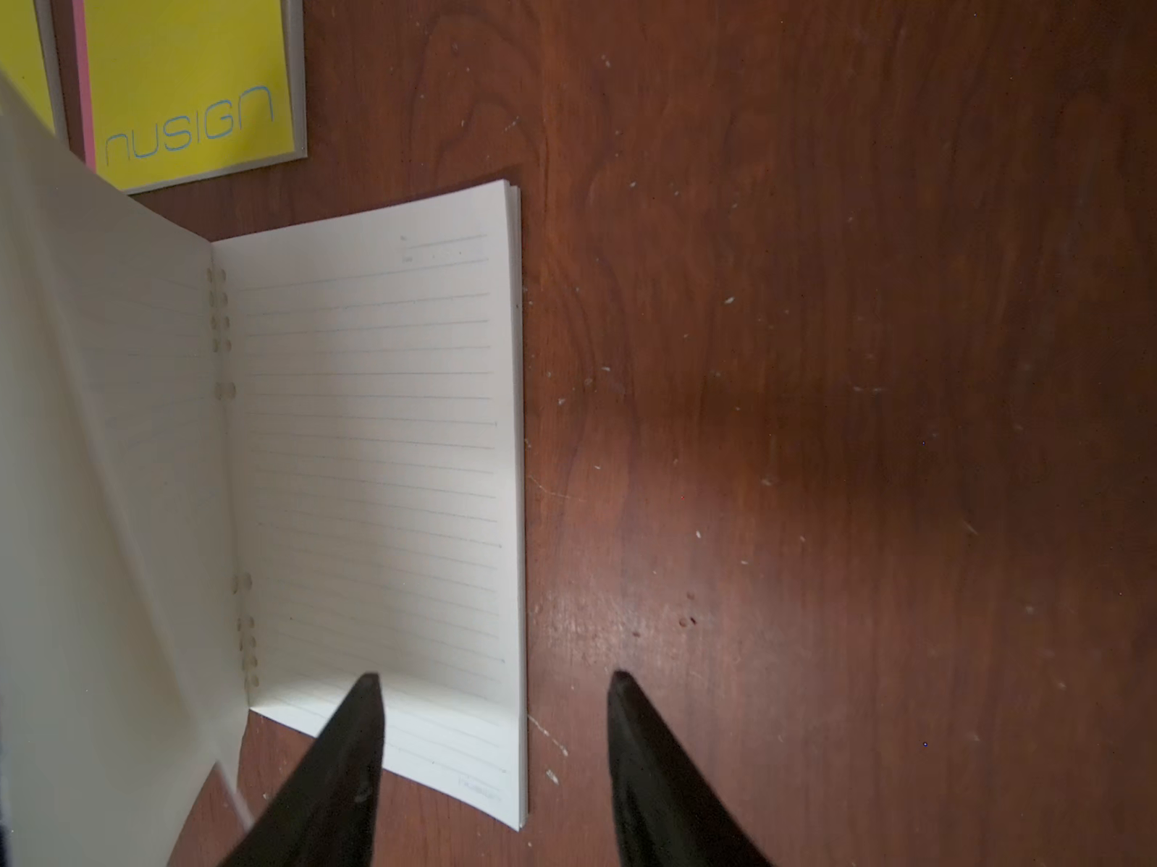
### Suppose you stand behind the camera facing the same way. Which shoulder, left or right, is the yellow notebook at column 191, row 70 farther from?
Right

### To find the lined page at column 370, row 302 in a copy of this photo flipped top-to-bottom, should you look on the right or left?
Left

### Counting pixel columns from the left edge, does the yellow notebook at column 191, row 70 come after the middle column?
No

